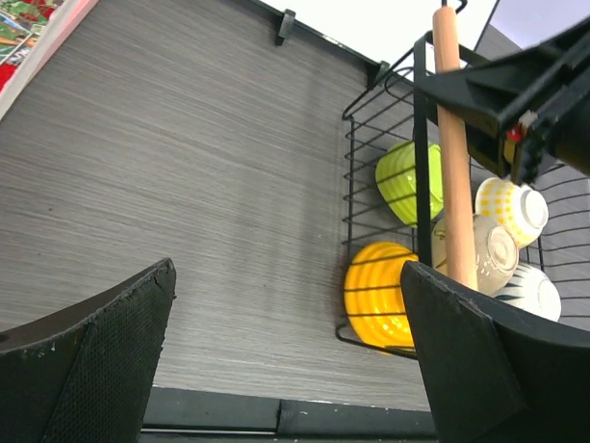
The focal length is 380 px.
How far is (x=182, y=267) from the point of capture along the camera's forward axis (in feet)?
1.155

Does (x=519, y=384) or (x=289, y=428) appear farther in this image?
(x=289, y=428)

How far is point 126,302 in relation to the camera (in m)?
0.107

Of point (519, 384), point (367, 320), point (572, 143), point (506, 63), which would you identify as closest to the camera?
point (519, 384)

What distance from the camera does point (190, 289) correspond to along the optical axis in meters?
0.351

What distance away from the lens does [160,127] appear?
371 mm

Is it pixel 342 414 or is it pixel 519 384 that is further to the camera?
pixel 342 414

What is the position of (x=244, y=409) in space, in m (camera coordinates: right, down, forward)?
(-0.048, 0.180, 0.359)

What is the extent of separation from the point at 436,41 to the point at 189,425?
387 mm

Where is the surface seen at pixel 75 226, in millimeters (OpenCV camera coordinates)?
(-184, 4, 318)

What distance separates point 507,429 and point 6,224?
1.148ft

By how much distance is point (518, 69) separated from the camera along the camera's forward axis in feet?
0.825

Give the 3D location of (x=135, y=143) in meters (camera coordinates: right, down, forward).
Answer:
(-0.150, -0.074, 0.356)

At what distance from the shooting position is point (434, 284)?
0.118 m

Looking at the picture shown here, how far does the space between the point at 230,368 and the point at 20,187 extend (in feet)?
0.773

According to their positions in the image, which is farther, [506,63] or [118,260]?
[118,260]

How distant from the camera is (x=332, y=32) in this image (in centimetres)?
46.4

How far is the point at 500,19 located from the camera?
0.732 meters

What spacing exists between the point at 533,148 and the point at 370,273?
0.633 feet

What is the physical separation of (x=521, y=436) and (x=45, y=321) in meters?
0.109

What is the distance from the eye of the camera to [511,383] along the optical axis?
77 millimetres

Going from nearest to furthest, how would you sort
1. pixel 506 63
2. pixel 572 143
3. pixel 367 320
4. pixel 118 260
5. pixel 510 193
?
pixel 572 143 < pixel 506 63 < pixel 118 260 < pixel 367 320 < pixel 510 193
